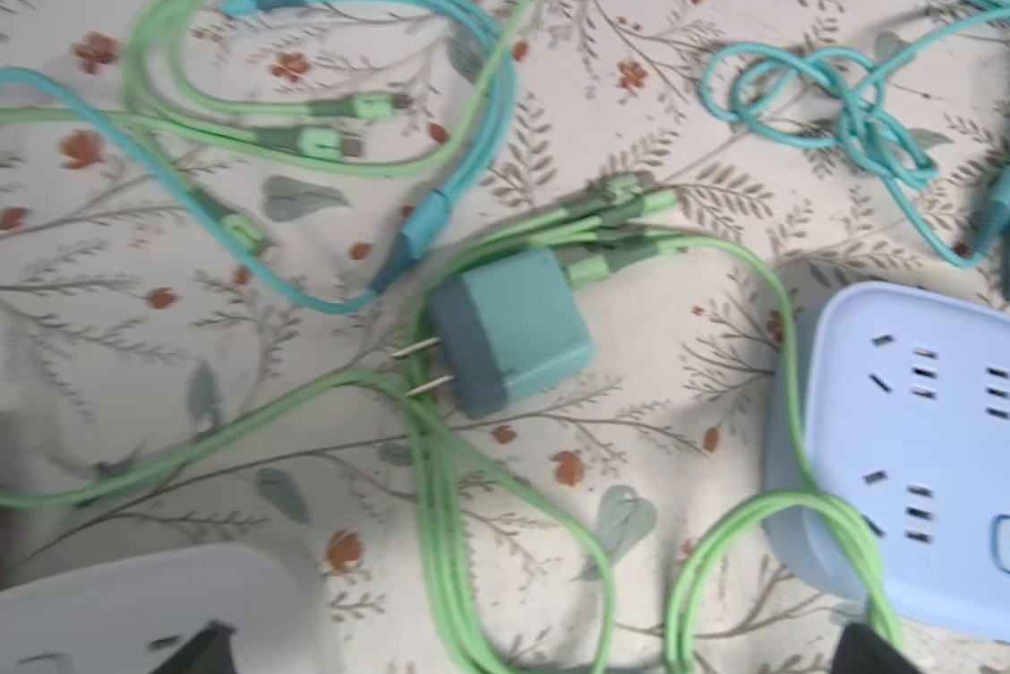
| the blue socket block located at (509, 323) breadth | 4.6 cm |
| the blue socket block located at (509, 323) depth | 19.5 cm |
